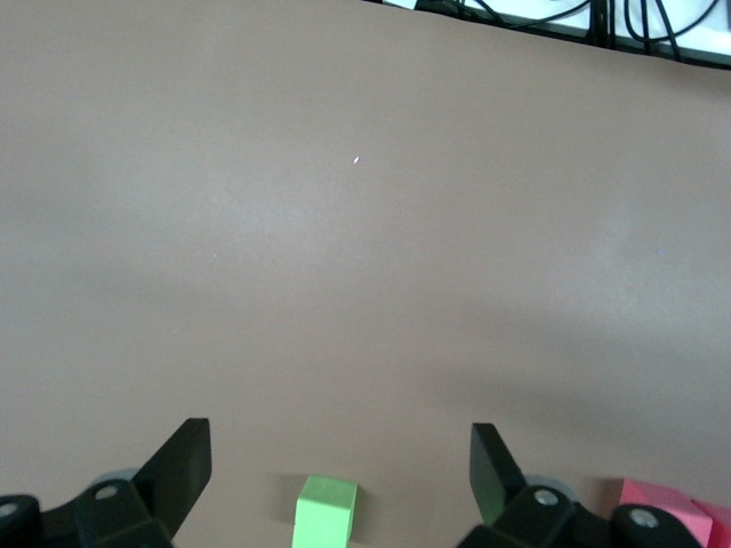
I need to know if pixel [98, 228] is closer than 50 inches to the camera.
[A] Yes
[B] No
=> A
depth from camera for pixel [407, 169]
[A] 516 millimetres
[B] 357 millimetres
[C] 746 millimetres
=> A
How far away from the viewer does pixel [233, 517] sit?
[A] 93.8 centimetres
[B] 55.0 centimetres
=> B
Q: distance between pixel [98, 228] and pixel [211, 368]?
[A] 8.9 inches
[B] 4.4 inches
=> A
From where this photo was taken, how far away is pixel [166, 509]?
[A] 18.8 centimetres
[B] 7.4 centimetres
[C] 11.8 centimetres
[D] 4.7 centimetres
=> C
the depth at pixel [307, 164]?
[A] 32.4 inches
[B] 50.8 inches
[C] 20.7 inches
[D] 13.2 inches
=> C
